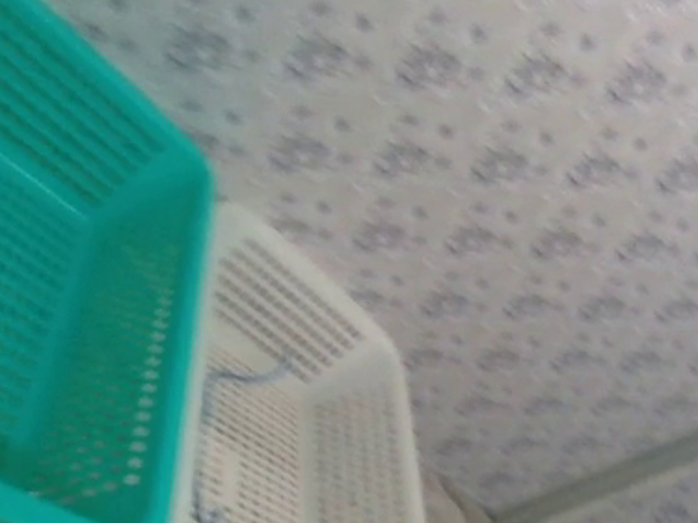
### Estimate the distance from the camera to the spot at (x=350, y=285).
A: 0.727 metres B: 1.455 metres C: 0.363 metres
A

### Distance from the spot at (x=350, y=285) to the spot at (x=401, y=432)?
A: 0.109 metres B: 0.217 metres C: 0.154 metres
C

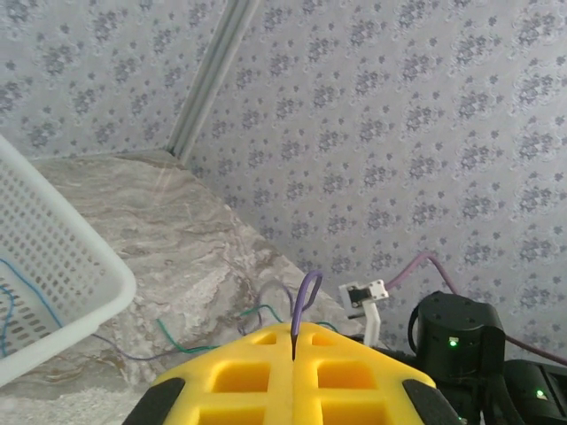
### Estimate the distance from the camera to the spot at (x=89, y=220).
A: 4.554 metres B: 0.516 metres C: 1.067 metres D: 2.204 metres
B

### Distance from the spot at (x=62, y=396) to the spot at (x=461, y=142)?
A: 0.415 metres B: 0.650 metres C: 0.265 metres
B

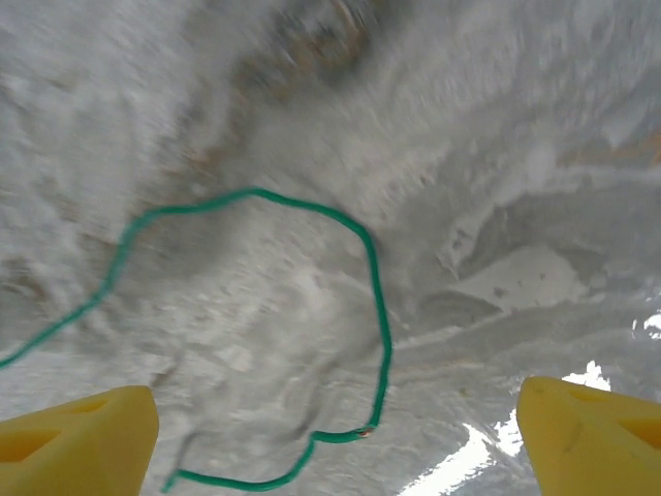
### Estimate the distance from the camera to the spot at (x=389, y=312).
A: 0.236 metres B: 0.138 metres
B

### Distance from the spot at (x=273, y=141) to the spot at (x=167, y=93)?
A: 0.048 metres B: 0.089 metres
A

